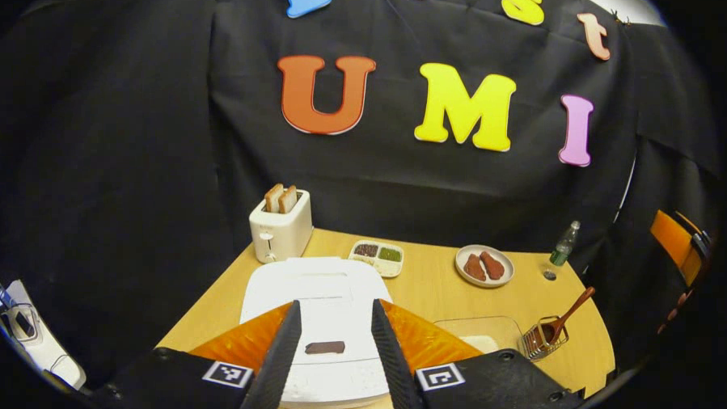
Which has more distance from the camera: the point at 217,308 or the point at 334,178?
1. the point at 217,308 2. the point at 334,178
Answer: 2
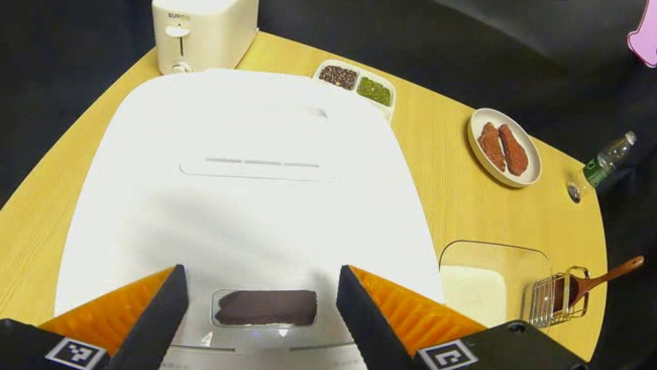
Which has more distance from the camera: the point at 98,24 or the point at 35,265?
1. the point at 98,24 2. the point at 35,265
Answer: 1
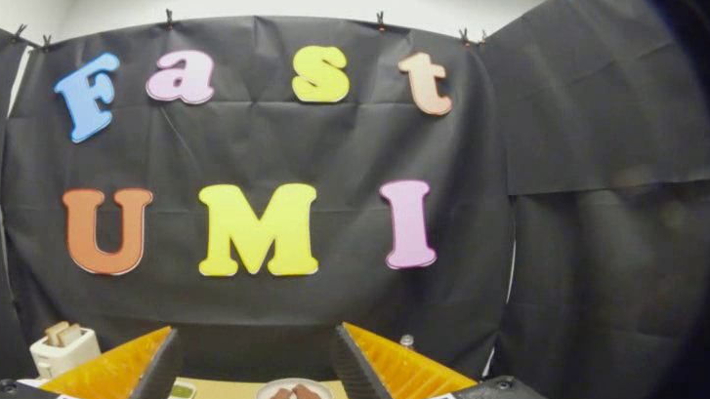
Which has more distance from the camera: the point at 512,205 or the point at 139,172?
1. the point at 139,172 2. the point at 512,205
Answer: 2
